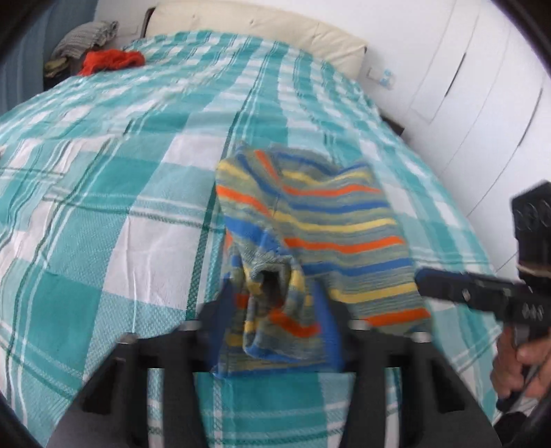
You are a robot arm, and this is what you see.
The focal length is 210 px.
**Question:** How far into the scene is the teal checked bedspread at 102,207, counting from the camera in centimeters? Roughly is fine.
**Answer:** 17 cm

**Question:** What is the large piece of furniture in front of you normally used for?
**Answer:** Sleeping or resting on

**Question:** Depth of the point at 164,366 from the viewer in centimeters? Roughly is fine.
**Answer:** 5 cm

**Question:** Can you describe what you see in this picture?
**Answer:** A crumpled cloth with blue, yellow and orange stripes lies on a bed with a teal and white patterned cover, with blurry dark gripper fingers in the foreground and a hand holding a dark object at the right edge.

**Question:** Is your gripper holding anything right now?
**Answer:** No, your gripper doesn't appear to be holding anything.

